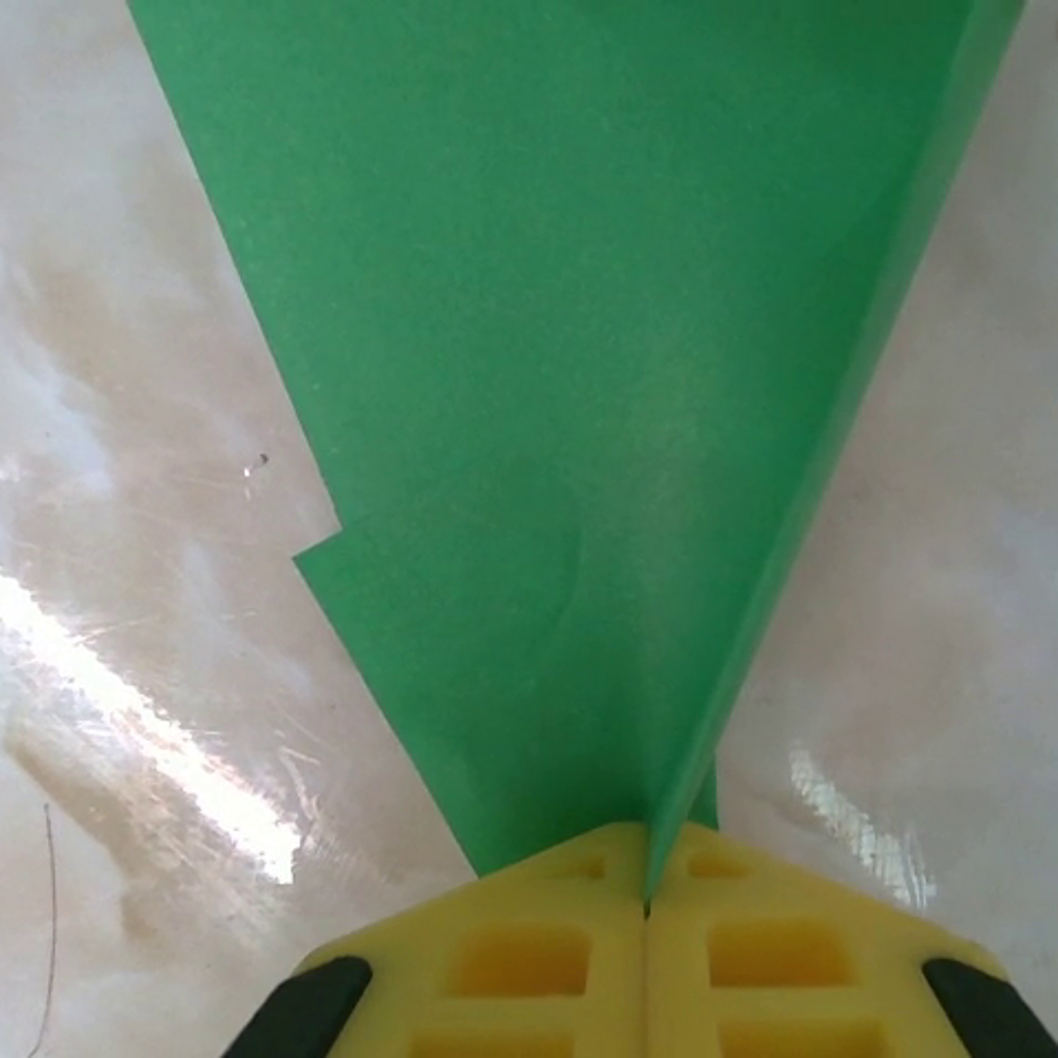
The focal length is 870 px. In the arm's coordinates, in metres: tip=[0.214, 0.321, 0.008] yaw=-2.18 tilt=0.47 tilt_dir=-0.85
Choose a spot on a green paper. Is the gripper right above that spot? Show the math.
Green paper: pixel (565, 252)
Where the gripper would land: (650, 861)
Offset right in the image ≈ -0.009 m
Offset up in the image ≈ 0.065 m
Image right, in the arm's axes = (cos(yaw), sin(yaw)) = (cos(-2.18), sin(-2.18)) = (-0.572, -0.820)
Image up, in the arm's axes = (-sin(yaw), cos(yaw)) = (0.820, -0.572)
Move = offset right × image right + offset up × image up = -0.009 × (-0.572, -0.820) + 0.065 × (0.820, -0.572) = (0.058, -0.030) m
Target = tip + move = (0.214, 0.321) + (0.058, -0.030) = (0.272, 0.291) m
Distance to move = √(0.058² + (-0.030)²) = 0.065 m
Lined up (within 0.02 m)? 0.065 ≥ 0.02, so no
